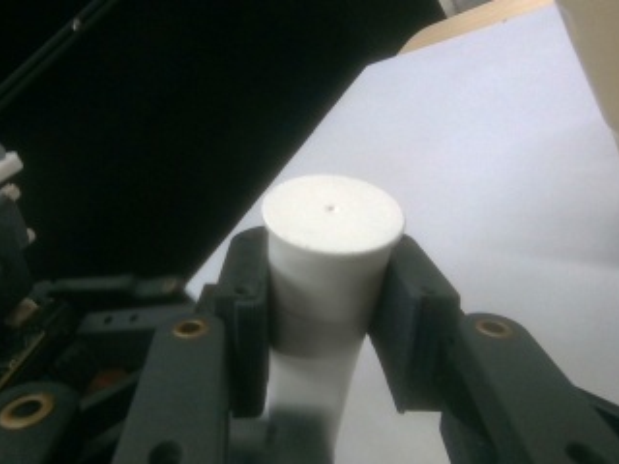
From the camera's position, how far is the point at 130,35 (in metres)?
0.95

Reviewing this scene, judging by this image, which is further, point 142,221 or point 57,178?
point 142,221

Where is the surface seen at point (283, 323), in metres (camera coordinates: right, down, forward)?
(-0.006, 0.020, 0.089)

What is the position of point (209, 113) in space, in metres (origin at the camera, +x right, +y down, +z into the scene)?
(-0.252, -0.300, 1.046)

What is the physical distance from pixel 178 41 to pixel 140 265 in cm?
55.6

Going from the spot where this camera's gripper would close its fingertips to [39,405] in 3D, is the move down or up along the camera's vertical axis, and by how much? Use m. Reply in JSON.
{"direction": "down", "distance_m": 0.018}

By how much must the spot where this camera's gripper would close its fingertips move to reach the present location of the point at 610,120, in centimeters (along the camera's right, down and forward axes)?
(11.3, -4.9, 5.4)

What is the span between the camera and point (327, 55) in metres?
1.15

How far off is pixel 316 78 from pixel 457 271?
3.337 ft

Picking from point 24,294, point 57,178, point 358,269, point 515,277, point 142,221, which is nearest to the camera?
point 358,269

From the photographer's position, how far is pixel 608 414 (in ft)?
0.22

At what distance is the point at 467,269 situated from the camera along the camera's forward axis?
23.1 cm

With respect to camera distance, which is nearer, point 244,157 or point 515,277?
point 515,277

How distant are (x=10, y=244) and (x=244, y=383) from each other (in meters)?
0.12

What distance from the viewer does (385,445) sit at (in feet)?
0.63

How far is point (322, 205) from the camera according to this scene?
87mm

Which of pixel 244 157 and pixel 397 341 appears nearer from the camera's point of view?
pixel 397 341

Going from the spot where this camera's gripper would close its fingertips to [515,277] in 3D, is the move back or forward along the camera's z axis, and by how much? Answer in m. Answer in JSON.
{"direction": "forward", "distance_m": 0.096}

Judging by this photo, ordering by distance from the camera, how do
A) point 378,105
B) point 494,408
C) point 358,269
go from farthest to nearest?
point 378,105, point 358,269, point 494,408

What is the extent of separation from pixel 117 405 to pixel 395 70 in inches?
18.92

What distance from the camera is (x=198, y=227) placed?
3.502 feet

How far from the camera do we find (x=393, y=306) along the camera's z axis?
0.269ft

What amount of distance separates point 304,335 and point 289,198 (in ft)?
0.10

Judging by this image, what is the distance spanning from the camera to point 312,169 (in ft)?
1.47

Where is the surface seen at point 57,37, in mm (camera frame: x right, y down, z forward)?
(-544, -420, 866)

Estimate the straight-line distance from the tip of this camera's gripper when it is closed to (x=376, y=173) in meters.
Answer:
0.26

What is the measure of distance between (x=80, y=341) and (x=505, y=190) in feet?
0.76
